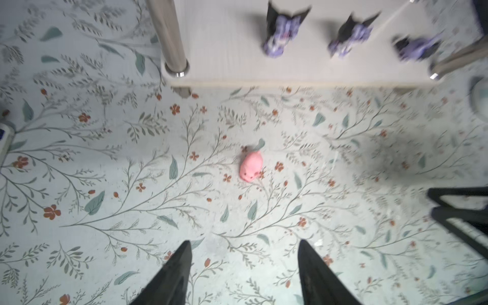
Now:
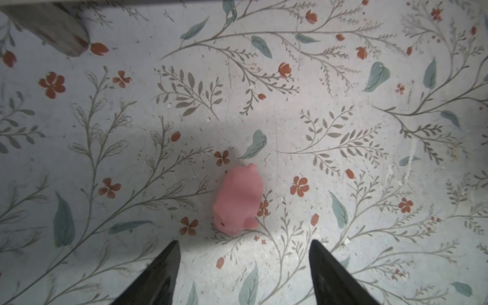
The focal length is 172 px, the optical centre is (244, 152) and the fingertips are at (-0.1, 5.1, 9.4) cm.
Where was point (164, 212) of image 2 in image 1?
[217, 170]
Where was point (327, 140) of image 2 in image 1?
[293, 147]
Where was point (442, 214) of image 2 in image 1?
[350, 190]
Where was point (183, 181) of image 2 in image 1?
[226, 157]
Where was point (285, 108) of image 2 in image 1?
[274, 130]
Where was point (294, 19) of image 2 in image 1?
[280, 90]
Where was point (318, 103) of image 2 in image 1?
[290, 129]
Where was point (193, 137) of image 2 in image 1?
[232, 138]
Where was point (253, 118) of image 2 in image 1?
[259, 132]
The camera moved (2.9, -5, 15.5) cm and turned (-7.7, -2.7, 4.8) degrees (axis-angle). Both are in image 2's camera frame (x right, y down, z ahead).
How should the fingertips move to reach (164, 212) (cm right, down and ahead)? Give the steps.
Same point in image 1: (217, 170)
Lens distortion: small
With the camera's turn undone = (217, 170) rotated by (7.7, 2.7, -4.8) degrees = (226, 149)
Disparity in y = 149 - 212 = -63 px
Pixels from centre = 149 - 152 = -3 px
Depth = (focal length * move down - pixels from centre * move ahead) / disparity = (172 * (-5) - (-3) * 15.5) / (-63) = (-860 - (-46.5)) / (-63) = -813.5 / (-63) = 12.9 cm
Right of the camera ≈ -6.0 cm
Down from the camera ≈ 4.2 cm
Offset = (right, down, depth) - fingertips = (-6.0, 4.2, 12.9) - (-0.1, 5.1, 9.4) = (-5.9, -0.9, 3.5) cm
Between the fingers? no
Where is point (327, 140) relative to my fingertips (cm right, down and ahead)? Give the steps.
Same point in image 1: (293, 147)
Lens distortion: small
With the camera's turn undone = (293, 147) rotated by (7.7, 2.7, -4.8) degrees = (301, 119)
Disparity in x = 301 - 327 = -26 px
Pixels from centre = 301 - 244 = 57 px
Depth = (focal length * move right - pixels from centre * move ahead) / disparity = (172 * 2.9 - 57 * 15.5) / (-26) = (498.8 - 883.5) / (-26) = -384.7 / (-26) = 14.8 cm
Right of the camera = (x - centre x) * depth / focal length = (327 - 244) * 14.8 / 172 = 7.1 cm
Down from the camera = (y - centre y) * depth / focal length = (140 - 152) * 14.8 / 172 = -1.0 cm
Offset = (right, down, depth) - fingertips = (7.1, -1.0, 14.8) - (-0.1, 5.1, 9.4) = (7.2, -6.1, 5.4) cm
Between the fingers? no
